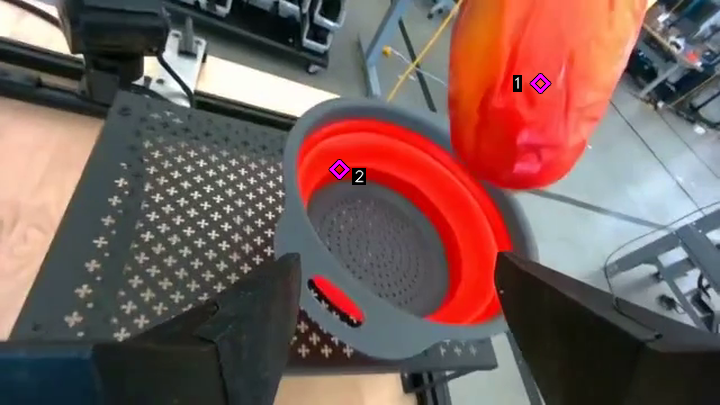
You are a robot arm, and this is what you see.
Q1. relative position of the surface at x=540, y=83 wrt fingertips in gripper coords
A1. right by 5.5 cm; up by 5.1 cm; forward by 4.5 cm

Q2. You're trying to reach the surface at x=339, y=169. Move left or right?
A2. left

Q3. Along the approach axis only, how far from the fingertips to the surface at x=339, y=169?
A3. approx. 20.7 cm

